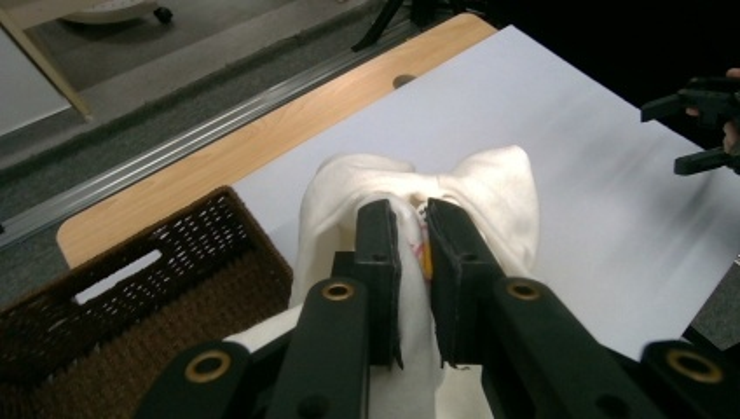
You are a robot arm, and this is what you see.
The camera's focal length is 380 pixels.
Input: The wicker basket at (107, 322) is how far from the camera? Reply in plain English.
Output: Depth: 15.1 inches.
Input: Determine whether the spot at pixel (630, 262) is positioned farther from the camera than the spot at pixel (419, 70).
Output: No
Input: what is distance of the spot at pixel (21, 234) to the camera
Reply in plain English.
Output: Roughly 42.9 inches.
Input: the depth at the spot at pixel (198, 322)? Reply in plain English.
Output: About 16.1 inches.
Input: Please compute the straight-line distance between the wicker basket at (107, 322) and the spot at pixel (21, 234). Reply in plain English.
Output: Roughly 40.3 inches in a straight line.
